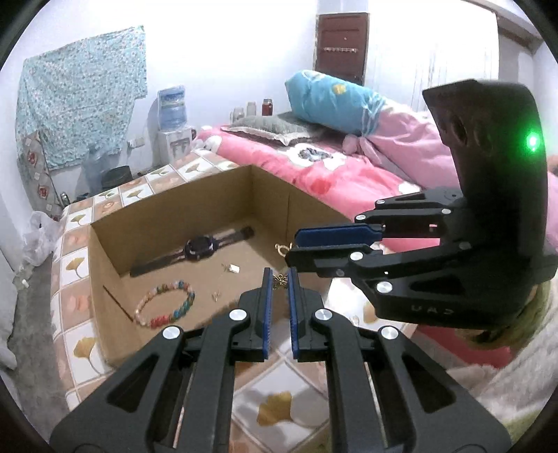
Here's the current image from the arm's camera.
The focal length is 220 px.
From the tiled tabletop located at (279, 401) to the surface at (158, 212) it is 31 cm.
The pink quilt located at (326, 167) is at a depth of 54 cm.
The range from the camera to the open cardboard box located at (105, 279) is 19 cm.
The dark wristwatch located at (200, 245) has a depth from the camera of 34 cm.
Judging by eye, the surface at (311, 222) is 31 cm from the camera.
